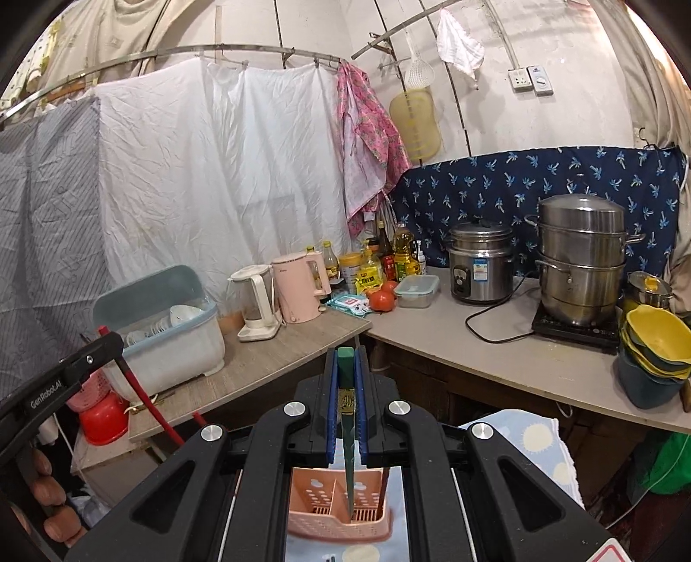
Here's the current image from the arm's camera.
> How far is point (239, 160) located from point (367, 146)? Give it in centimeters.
about 59.9 cm
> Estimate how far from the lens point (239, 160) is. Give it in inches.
about 35.4 in
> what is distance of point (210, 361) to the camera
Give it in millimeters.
about 670 mm
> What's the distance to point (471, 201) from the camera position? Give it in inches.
about 40.1 in
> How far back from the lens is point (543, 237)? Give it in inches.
about 22.2 in
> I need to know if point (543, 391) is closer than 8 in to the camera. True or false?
false
